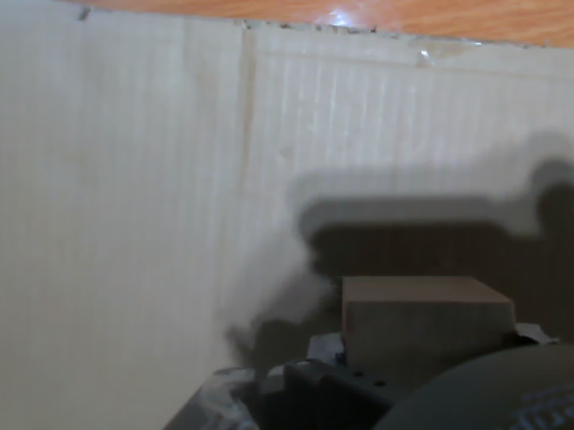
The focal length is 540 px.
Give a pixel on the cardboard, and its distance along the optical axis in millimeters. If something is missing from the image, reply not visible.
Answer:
x=92, y=179, 278 mm
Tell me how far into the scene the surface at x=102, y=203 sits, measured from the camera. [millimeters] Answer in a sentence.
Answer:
The depth is 279 mm.
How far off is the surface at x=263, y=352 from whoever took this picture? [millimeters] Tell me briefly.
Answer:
281 mm from the camera.
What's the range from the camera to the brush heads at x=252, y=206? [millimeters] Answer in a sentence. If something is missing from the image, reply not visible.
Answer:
not visible
